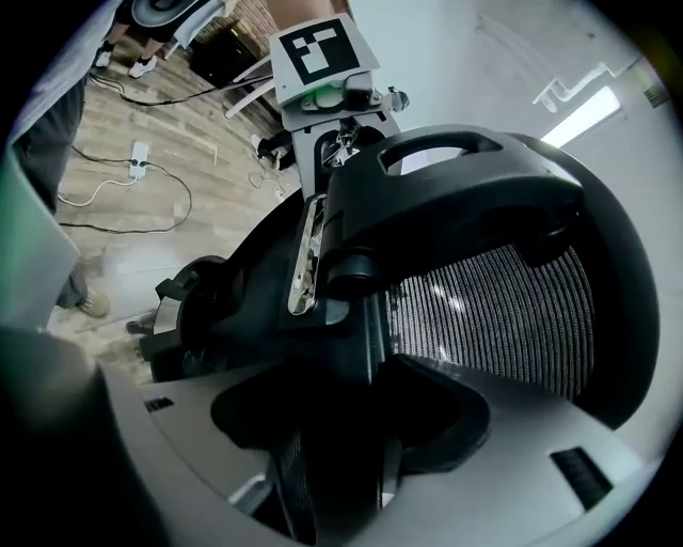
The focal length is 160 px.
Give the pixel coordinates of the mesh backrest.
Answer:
(502, 322)

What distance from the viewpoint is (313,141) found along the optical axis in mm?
121
